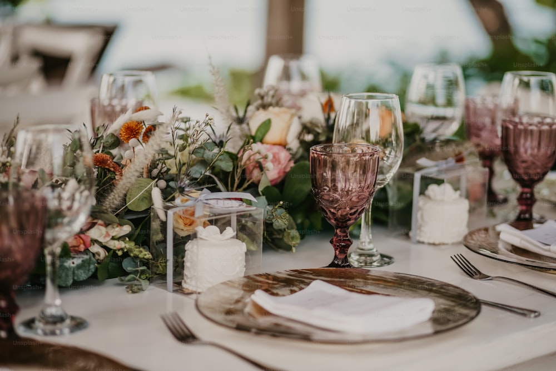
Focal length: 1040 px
Width across the clear wine glass seen at [64, 204], please. Tell me briefly.
=> About 8 cm, judging by the image.
What's larger, the glass charger plate seen at [352, 279] or the pink glass goblet seen at [343, 189]? Tell me briefly.
=> The glass charger plate, at its longest.
dist the clear wine glass seen at [64, 204] to the glass charger plate seen at [352, 279]? Tell me briefly.
=> About 34 cm.
Does the white frosted mini cake seen at [212, 258] measure less than 3 cm from side to side? Reply YES or NO.
=> NO
Compute the real length of the clear wine glass seen at [64, 204]. Tell me briefly.
=> It measures roughly 21 cm.
Tell me how wide the pink glass goblet seen at [343, 189] is. Tell me briefly.
=> Close to 8 cm.
